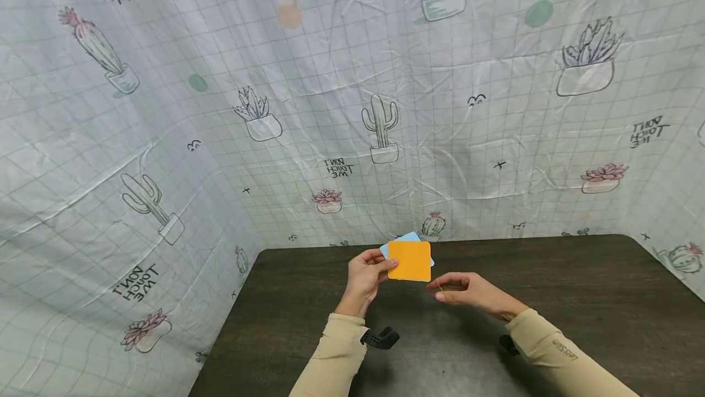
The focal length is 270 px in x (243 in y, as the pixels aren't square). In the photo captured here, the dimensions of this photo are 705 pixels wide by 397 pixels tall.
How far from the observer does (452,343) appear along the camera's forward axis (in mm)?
520

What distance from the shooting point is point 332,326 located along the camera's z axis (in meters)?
0.437

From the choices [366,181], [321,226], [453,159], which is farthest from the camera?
[321,226]

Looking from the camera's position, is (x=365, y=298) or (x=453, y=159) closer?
(x=365, y=298)

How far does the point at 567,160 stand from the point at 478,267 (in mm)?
325

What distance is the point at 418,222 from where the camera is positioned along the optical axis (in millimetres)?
700

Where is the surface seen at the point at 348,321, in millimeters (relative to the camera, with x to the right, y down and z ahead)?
(12, 227, 442)

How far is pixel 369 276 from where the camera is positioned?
1.594ft

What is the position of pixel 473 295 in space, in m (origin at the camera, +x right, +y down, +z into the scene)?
(0.229, 0.188, 0.461)

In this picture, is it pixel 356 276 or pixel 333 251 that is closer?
pixel 356 276

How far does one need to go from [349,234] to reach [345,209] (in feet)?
0.320

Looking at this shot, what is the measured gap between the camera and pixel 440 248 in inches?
29.08

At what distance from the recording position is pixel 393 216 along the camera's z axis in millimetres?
699

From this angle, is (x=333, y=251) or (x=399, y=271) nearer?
(x=399, y=271)

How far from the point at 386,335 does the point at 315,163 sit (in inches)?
16.18

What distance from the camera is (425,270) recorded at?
49.7cm

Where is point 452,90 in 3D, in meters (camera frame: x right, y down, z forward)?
(0.197, -0.212, 0.471)

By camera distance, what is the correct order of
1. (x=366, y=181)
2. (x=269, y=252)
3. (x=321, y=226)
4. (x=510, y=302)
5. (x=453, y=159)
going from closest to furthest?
(x=510, y=302), (x=453, y=159), (x=366, y=181), (x=321, y=226), (x=269, y=252)

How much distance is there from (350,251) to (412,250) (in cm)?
30.3

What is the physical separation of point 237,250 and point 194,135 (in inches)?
13.46

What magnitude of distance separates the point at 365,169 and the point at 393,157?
0.069 meters

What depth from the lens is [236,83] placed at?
52.0cm

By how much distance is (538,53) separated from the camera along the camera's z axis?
0.436 metres
